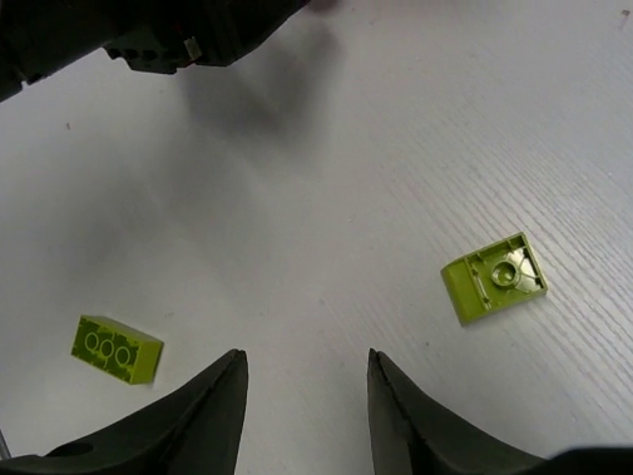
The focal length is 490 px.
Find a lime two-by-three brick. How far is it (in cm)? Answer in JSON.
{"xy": [114, 347], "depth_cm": 35.0}
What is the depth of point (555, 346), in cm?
25.4
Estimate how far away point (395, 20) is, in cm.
30.3
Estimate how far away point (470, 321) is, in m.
0.272
